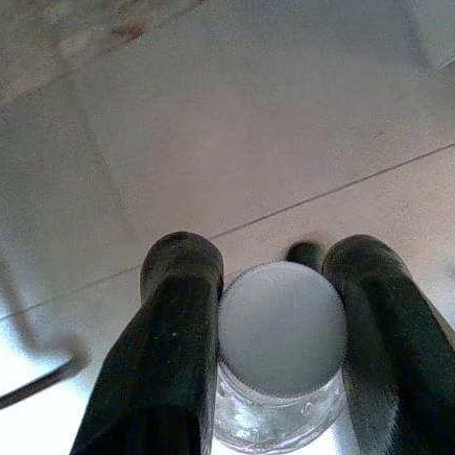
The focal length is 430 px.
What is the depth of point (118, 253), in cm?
67.7
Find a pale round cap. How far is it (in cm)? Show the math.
Position in the image: (282, 320)
Endpoints: (282, 262), (282, 397)
Size in the image = 397 - 262 = 135 px
True size ≈ 2.6 cm
Depth = focal length × true size / size in the image = 430 × 2.6 / 135 = 8.3 cm
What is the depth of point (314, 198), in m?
0.638
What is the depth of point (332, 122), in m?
0.624
